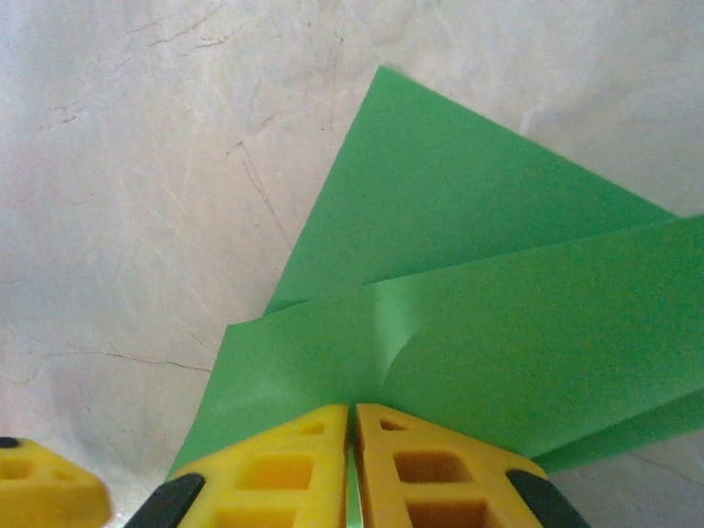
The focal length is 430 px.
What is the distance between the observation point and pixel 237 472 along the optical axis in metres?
0.065

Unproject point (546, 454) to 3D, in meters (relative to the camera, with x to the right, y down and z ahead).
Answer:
(0.033, 0.031, 0.070)

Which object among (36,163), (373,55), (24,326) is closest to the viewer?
(373,55)

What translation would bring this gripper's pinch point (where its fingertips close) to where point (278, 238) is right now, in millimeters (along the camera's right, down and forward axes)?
(-17, -41, 6)

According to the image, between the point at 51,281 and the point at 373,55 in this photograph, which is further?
the point at 51,281

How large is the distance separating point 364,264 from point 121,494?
0.484 ft

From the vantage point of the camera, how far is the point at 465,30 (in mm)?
69

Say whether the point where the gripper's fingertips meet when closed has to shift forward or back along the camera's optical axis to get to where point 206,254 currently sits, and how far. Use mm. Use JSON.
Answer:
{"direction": "forward", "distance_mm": 21}

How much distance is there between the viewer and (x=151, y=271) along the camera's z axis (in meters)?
0.128

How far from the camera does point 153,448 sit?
0.473 feet

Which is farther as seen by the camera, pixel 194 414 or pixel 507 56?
pixel 194 414

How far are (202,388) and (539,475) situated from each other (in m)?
0.093

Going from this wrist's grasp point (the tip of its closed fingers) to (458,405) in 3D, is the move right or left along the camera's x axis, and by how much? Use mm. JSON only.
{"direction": "right", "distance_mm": 18}

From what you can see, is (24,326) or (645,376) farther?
(24,326)

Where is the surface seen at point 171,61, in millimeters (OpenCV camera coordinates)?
(-45, -52, 109)

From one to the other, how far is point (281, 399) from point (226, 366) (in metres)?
0.020

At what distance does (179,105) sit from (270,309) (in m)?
0.058

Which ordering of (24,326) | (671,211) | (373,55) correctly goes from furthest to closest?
(24,326) > (373,55) > (671,211)

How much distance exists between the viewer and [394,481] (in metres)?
0.061

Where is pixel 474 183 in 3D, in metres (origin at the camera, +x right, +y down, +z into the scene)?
(0.021, -0.014, 0.071)

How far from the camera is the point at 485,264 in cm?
7.1

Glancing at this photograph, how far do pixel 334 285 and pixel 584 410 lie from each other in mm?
49

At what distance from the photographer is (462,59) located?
0.231 ft

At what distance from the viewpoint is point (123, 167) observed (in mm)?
128

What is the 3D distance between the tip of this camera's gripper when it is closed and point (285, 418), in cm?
1.9

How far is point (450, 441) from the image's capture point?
0.072 m
